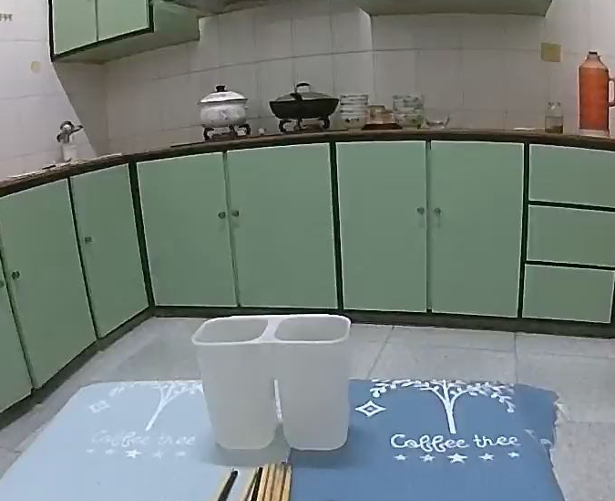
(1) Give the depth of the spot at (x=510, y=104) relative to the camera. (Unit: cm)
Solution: Its depth is about 241.5 cm.
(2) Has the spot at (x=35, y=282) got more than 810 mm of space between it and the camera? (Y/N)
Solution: Y
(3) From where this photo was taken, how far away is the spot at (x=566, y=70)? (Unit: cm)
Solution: Roughly 229.4 cm from the viewpoint.
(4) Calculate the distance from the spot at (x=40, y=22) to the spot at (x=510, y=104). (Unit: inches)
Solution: Looks like 92.4 in.
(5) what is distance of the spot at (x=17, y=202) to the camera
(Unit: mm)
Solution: Looks like 1782 mm.
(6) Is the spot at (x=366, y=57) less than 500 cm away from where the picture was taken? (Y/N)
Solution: Y
